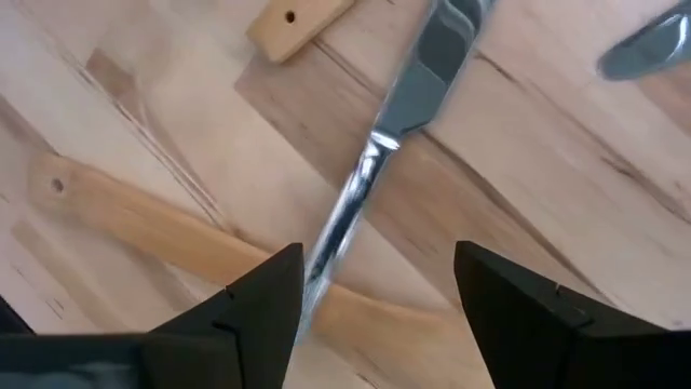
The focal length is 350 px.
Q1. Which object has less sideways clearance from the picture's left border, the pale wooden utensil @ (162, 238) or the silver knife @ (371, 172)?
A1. the pale wooden utensil

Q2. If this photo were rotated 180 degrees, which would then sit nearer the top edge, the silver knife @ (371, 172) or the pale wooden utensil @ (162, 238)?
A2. the pale wooden utensil

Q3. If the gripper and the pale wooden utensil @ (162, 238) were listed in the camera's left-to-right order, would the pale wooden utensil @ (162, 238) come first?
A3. yes

